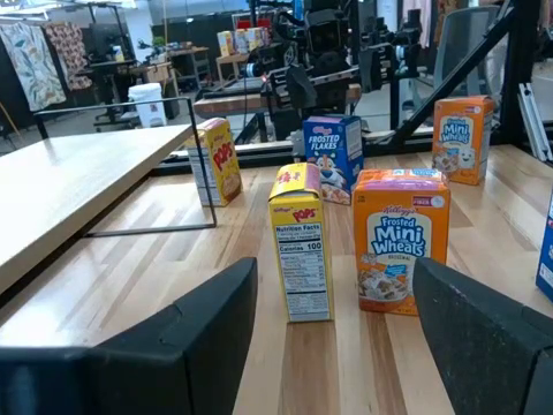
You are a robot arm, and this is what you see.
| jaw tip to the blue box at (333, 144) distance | 427 millimetres |
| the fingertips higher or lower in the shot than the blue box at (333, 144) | Lower |
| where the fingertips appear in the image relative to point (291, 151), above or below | Below |
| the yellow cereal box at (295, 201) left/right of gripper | Left |
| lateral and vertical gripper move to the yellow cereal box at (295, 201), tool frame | Left 19 millimetres, then down 35 millimetres |
